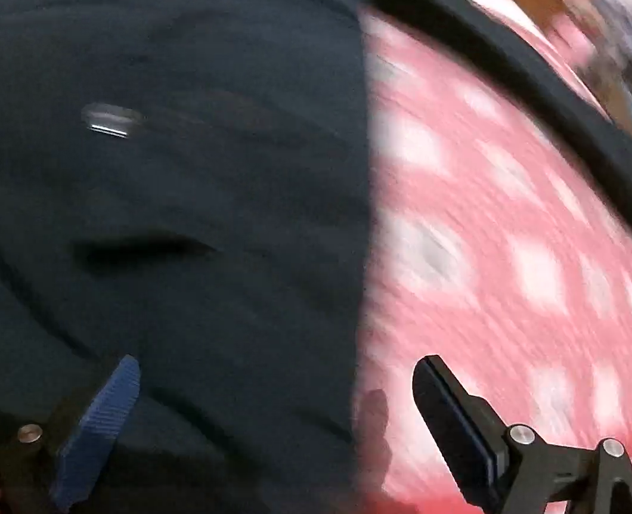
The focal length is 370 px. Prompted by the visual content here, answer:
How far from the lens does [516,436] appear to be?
69 millimetres

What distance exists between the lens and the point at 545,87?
304 millimetres

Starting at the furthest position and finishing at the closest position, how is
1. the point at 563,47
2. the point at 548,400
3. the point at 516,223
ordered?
the point at 563,47, the point at 516,223, the point at 548,400

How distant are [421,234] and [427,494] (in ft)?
0.41

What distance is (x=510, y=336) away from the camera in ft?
0.57

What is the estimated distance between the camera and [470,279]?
0.593 ft

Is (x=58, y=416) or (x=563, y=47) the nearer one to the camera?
(x=58, y=416)

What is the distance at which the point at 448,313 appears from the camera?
16.8cm

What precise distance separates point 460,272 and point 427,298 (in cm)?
2.8

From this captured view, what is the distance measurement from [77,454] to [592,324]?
286 mm

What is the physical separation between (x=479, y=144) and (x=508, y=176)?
0.03m

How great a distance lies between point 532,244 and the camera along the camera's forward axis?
211mm

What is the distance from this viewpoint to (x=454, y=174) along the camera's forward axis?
217 millimetres

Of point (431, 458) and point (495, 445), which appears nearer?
point (495, 445)

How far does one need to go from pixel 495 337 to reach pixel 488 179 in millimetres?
112

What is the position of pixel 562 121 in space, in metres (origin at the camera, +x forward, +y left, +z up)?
(0.314, -0.275, 0.146)

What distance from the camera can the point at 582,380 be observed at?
17.6 cm

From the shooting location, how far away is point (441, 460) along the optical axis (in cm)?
13.4

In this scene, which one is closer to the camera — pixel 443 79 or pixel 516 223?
pixel 516 223

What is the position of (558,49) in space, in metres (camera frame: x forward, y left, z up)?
(1.563, -1.494, 1.219)

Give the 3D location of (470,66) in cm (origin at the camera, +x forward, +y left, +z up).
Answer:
(31.9, -16.5, 19.6)

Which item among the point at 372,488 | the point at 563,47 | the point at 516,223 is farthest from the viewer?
the point at 563,47
